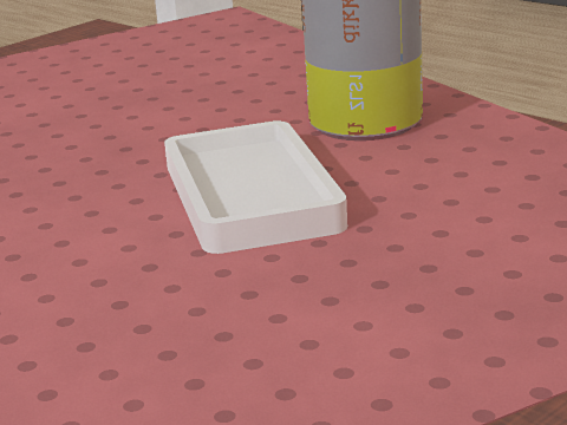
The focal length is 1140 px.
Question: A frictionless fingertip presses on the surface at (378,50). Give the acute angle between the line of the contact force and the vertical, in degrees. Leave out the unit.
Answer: 90

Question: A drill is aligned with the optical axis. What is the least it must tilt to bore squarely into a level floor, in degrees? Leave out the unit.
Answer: 66

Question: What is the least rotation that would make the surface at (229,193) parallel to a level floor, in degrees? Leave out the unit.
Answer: 0

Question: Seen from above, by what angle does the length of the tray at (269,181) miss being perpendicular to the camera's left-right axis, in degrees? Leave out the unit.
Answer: 12

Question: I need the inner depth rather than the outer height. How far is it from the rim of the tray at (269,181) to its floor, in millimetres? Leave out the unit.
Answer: 10

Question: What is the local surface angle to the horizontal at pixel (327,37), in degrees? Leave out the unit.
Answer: 90

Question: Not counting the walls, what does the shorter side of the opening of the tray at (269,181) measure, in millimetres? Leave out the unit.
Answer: 59

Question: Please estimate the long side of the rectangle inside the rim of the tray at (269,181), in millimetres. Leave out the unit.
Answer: 112

